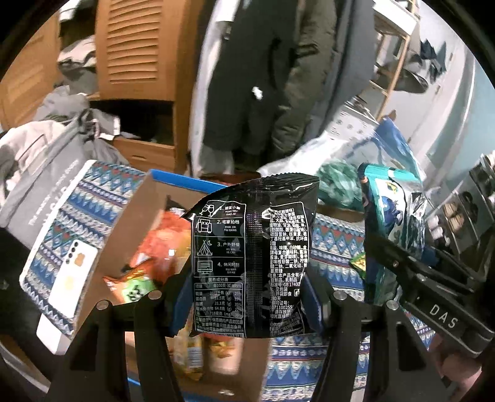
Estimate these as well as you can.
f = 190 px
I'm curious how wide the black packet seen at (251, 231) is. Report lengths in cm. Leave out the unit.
6.4
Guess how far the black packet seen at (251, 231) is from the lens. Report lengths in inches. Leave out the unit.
3.9
